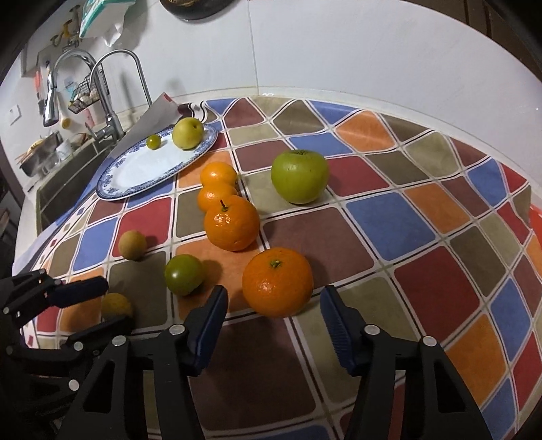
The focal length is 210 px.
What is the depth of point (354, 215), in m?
0.173
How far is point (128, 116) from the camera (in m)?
0.516
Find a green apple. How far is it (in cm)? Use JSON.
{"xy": [300, 173], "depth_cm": 15.6}
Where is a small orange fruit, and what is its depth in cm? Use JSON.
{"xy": [209, 194], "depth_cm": 16.8}
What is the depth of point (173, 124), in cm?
39.1
